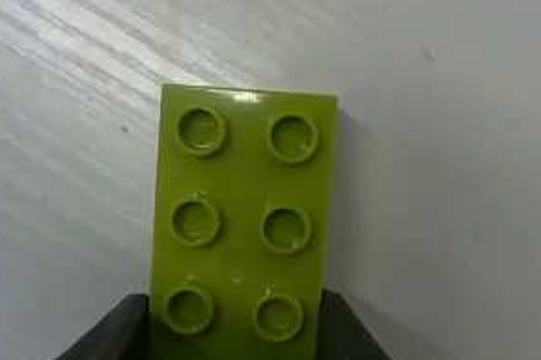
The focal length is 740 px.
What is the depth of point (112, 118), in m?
0.153
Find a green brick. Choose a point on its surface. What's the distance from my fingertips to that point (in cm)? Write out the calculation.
Where the fingertips would meet: at (232, 310), depth: about 14.9 cm
Green brick: at (241, 155), depth: about 13.2 cm
Forward = object depth - fingertip depth = 13.2 - 14.9 = -1.7 cm
Right of the fingertips: about 0.2 cm
Down from the fingertips: about -3.0 cm
Total distance = sqrt(forward^2 + right^2 + down^2) = sqrt((-1.7)^2 + 0.2^2 + (-3.0)^2) = 3.5 cm
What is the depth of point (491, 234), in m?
0.153
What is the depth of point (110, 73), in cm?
15.2
